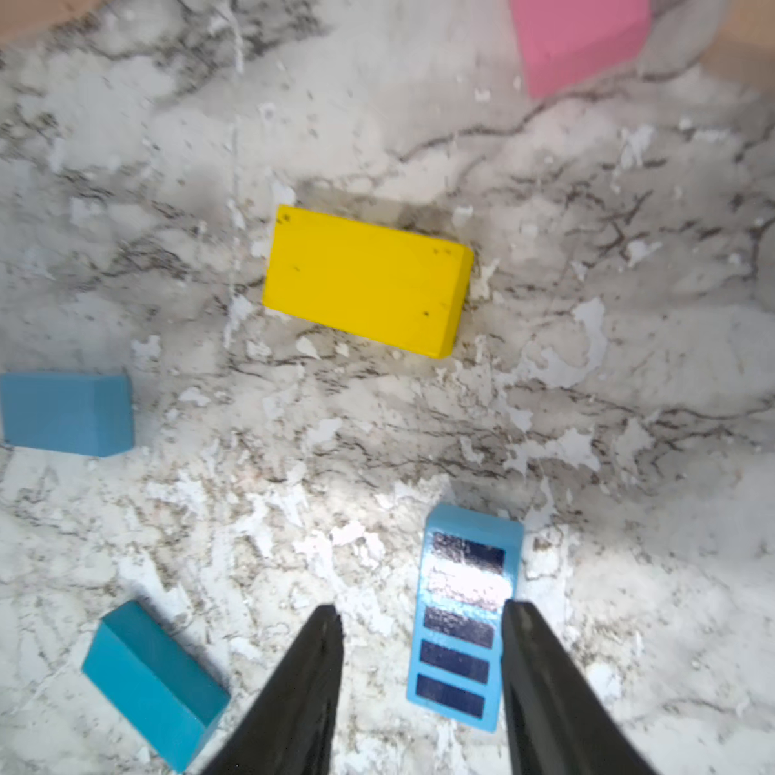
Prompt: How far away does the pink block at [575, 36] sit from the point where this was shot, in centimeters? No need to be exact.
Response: 10

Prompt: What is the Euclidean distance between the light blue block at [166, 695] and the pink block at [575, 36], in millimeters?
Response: 243

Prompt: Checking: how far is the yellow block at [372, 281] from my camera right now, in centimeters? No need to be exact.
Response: 13

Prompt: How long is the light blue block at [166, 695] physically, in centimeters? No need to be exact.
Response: 6

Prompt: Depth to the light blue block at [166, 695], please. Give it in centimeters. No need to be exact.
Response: 17

